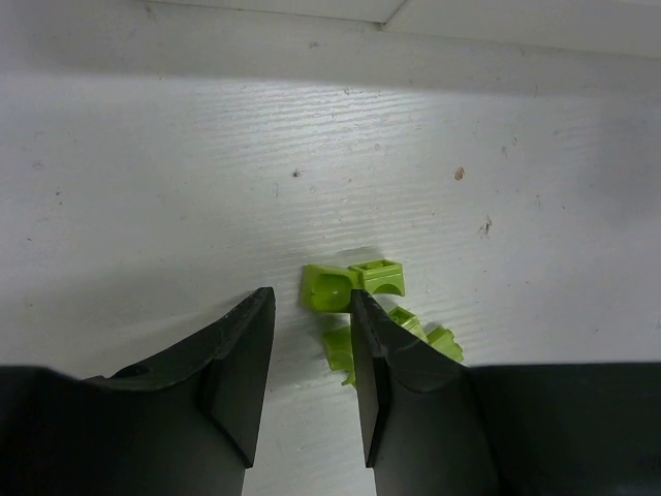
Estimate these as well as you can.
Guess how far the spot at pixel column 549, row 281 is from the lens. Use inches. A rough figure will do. 7 in.
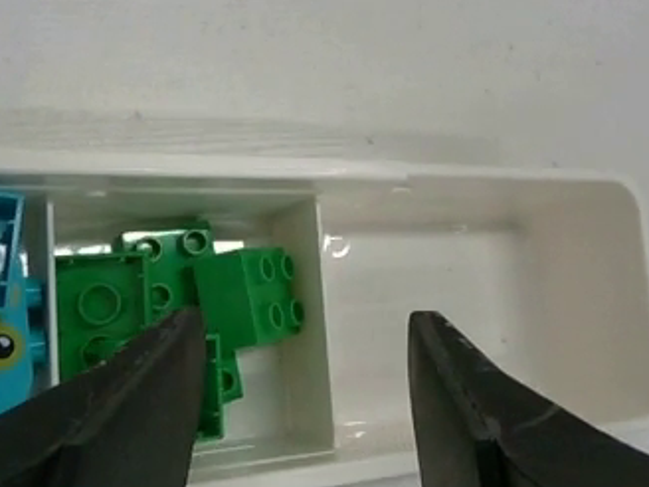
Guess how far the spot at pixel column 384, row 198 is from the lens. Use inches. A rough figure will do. 11 in.
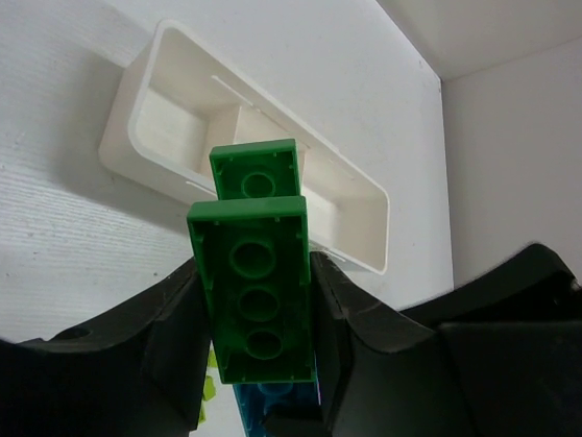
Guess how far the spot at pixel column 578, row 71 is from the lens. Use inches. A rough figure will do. 30 in.
